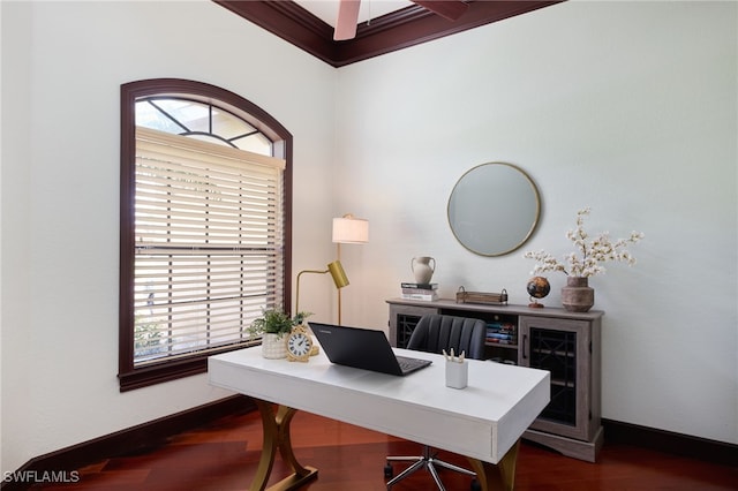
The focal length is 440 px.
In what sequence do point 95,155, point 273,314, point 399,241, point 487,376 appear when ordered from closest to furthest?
point 487,376 → point 273,314 → point 95,155 → point 399,241

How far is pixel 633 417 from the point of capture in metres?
2.94

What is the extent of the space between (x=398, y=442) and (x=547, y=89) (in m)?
2.76

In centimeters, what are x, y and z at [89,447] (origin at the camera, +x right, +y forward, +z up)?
(-165, 258, -120)

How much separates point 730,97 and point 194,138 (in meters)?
3.53

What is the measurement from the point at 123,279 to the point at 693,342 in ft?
11.9

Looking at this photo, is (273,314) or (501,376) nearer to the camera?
(501,376)

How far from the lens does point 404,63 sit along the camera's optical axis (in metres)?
3.98

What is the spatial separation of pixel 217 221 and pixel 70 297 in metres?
1.11

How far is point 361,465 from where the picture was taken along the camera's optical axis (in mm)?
2605

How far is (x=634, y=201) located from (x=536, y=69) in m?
1.22

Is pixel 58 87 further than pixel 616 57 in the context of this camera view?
No

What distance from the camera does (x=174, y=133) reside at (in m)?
3.19

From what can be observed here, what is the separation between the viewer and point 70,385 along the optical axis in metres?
2.53

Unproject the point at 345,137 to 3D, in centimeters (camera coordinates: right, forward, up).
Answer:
(-24, 438, 108)

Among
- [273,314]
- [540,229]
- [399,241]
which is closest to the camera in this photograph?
[273,314]

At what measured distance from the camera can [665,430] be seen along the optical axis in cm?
284

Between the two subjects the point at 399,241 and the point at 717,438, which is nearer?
the point at 717,438

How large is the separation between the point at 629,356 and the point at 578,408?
1.86 ft

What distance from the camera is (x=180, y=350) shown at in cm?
316

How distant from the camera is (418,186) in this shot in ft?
12.7

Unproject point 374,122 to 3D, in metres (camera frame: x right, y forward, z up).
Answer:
(0.05, 4.18, 1.17)

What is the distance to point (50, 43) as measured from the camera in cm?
243
